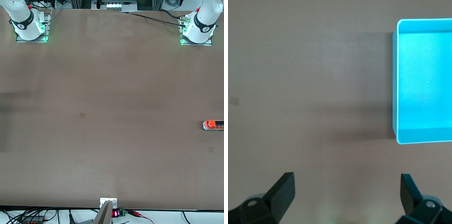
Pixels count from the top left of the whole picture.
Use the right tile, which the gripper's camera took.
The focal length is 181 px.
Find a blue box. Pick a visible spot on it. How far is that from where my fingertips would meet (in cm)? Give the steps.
Where the fingertips would meet: at (349, 178), depth ≈ 16.4 cm
Blue box: at (441, 78), depth ≈ 56.4 cm
Forward = object depth - fingertip depth = 56.4 - 16.4 = 40.0 cm
Right of the fingertips ≈ 26.3 cm
Down from the fingertips ≈ -16.5 cm
Total distance = √(forward² + right² + down²) = √(40.0² + 26.3² + (-16.5)²) = 50.6 cm
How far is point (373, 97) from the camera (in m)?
0.571
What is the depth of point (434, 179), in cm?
63.7
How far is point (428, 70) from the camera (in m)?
0.558
